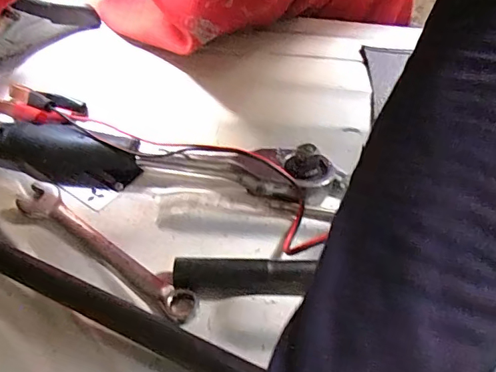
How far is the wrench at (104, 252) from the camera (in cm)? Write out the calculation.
Edge pixels: (28, 193), (194, 317)
True span across the view ≈ 12.8 cm
Span in the image = √((194 − 28)² + (317 − 193)²) = 207 px
Focal length ≈ 470 px
Depth = focal length × true span ÷ span in the image = 470 × 12.8 ÷ 207 = 29.1 cm
